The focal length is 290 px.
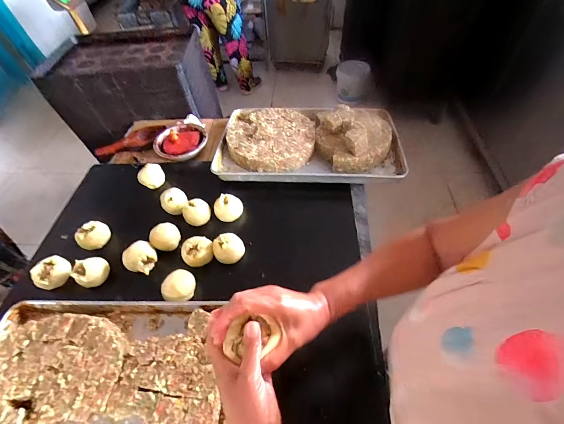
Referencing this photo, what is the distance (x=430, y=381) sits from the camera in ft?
0.811

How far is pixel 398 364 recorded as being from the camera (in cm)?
29.1

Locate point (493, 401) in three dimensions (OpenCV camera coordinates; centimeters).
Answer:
(15.2, 13.6, 20.5)

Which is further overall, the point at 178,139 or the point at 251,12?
the point at 251,12

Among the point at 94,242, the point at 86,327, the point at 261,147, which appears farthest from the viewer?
the point at 261,147

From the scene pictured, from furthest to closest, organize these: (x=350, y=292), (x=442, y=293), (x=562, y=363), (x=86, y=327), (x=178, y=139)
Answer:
(x=178, y=139) → (x=86, y=327) → (x=350, y=292) → (x=442, y=293) → (x=562, y=363)

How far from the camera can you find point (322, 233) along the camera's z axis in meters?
0.899

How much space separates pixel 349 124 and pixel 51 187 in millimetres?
1888

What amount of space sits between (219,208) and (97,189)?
41.1 centimetres

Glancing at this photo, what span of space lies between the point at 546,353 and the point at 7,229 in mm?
2397

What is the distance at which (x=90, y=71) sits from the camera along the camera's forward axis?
106.2 centimetres

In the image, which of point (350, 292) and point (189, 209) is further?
point (189, 209)

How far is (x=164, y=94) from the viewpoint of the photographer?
3.694 ft

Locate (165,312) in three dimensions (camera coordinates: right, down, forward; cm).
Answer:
(-27.8, 23.9, 68.1)

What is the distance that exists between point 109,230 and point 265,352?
68.9cm

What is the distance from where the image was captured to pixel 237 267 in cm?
75.2

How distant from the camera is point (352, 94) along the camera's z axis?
255.3 centimetres

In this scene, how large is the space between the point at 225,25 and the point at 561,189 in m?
2.271

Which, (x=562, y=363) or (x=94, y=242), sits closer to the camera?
(x=562, y=363)

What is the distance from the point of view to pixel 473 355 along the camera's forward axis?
0.232m

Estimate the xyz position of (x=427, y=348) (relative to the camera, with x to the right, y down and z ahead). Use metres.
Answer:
(0.137, 0.128, 0.268)

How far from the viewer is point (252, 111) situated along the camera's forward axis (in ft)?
3.645

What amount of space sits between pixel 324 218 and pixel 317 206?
45 millimetres
